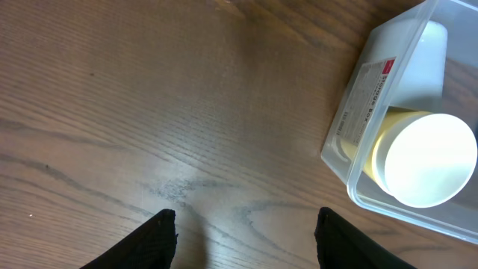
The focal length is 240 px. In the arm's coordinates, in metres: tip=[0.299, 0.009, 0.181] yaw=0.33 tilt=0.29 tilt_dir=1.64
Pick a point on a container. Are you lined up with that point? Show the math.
Container: at (387, 63)
Spot straight below the gripper: (227, 134)
Gap right in the image ~ 0.134 m
Gap up in the image ~ 0.074 m
Image right, in the arm's axes = (cos(yaw), sin(yaw)) = (cos(0.33), sin(0.33)) = (0.946, 0.324)
Image up, in the arm's axes = (-sin(yaw), cos(yaw)) = (-0.324, 0.946)
Move = gap right * image right + gap up * image up = 0.134 * (0.946, 0.324) + 0.074 * (-0.324, 0.946) = (0.103, 0.113) m
New position = tip + move = (0.299, 0.009) + (0.103, 0.113) = (0.402, 0.122) m
Length of the move = sqrt(0.103**2 + 0.113**2) = 0.153 m
Lined up (within 0.02 m)? 0.153 >= 0.02, so no
